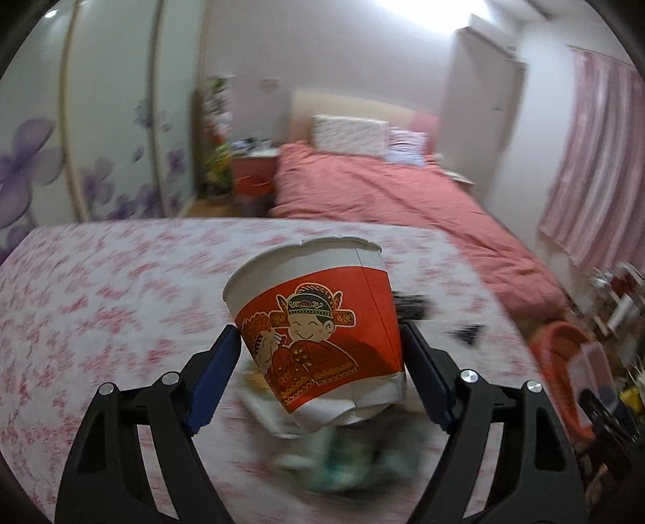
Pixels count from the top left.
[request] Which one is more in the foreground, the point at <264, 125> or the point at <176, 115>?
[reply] The point at <176, 115>.
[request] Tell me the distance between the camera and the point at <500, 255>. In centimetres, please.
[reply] ~102 cm.
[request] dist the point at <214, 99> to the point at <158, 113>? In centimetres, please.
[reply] ~67 cm.
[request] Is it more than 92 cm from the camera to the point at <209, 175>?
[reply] Yes.
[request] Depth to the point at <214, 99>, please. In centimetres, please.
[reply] ~165 cm.
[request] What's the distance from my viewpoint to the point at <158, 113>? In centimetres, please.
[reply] ~115 cm.
